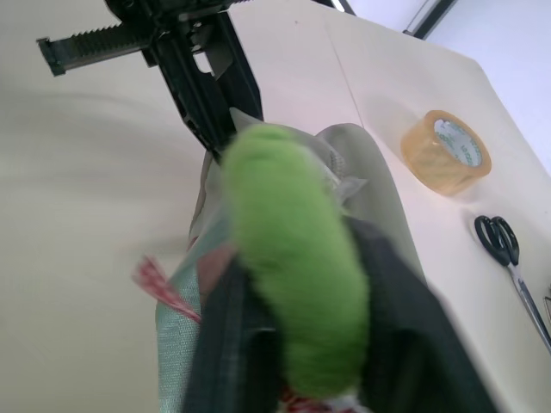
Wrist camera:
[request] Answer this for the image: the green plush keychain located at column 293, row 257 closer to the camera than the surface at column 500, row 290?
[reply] yes
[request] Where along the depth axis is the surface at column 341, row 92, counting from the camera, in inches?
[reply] 17.8 in.
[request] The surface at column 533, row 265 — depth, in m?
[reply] Somewhere near 0.432 m.
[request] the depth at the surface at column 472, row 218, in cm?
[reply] Around 43.1 cm.
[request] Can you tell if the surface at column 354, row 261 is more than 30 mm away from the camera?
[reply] yes
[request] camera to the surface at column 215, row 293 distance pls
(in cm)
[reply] That's 6.1 cm.
